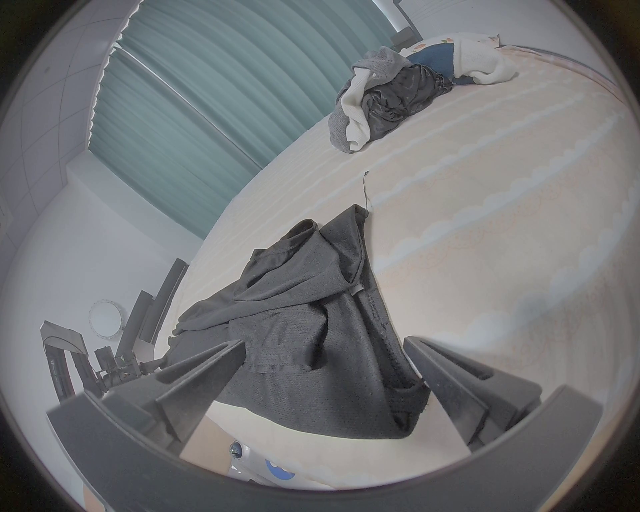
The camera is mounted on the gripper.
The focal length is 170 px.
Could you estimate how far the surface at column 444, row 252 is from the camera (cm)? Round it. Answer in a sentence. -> The surface at column 444, row 252 has a depth from the camera of 10 cm.
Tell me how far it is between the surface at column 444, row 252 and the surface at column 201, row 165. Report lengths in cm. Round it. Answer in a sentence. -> The actual distance between the surface at column 444, row 252 and the surface at column 201, row 165 is close to 219 cm.
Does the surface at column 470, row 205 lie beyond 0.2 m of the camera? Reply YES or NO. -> NO
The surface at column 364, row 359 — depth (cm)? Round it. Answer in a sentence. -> From the viewpoint of this photo, the surface at column 364, row 359 is 10 cm away.
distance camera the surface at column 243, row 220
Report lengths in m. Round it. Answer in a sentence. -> The estimated depth of the surface at column 243, row 220 from the camera is 0.56 m.
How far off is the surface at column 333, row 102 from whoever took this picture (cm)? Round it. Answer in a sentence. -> The camera is separated from the surface at column 333, row 102 by 113 cm.
